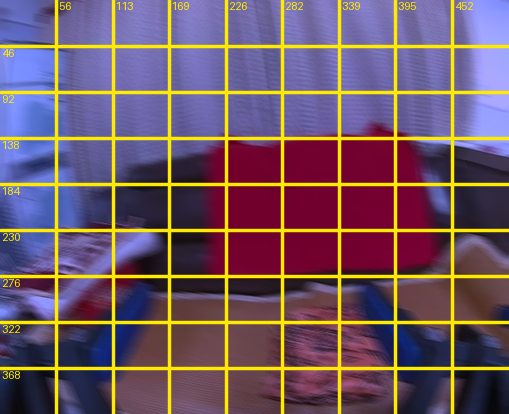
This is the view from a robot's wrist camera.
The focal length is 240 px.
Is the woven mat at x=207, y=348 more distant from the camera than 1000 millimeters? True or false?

false

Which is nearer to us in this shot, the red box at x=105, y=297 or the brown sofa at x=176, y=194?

The red box, it seems.

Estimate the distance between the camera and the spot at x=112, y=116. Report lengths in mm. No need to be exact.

The camera is 1122 millimeters from the spot at x=112, y=116.

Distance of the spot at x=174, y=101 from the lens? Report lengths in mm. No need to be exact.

Roughly 1117 millimeters from the viewpoint.

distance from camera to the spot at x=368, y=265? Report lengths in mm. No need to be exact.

Close to 782 millimeters.

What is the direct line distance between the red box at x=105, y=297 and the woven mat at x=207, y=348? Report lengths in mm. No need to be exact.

Close to 361 millimeters.

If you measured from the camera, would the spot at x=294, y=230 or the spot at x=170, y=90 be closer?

The spot at x=294, y=230 is closest.

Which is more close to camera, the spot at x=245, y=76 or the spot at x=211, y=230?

Looks like the spot at x=211, y=230.

